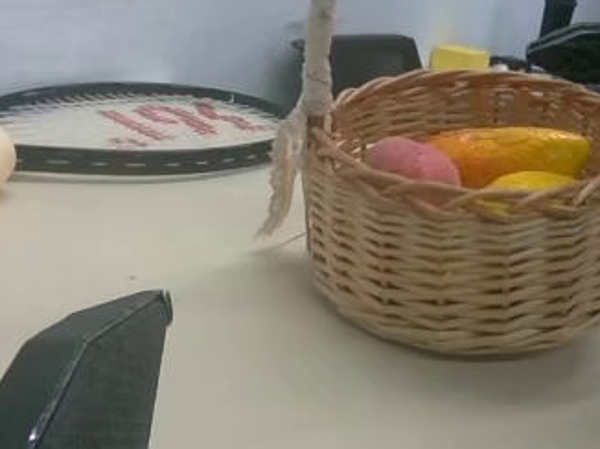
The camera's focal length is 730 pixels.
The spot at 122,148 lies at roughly 68 cm from the camera.
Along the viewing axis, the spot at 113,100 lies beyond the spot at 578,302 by 46 cm.
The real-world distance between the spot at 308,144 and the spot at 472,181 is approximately 11 cm.
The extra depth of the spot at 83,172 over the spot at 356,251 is 24 cm.
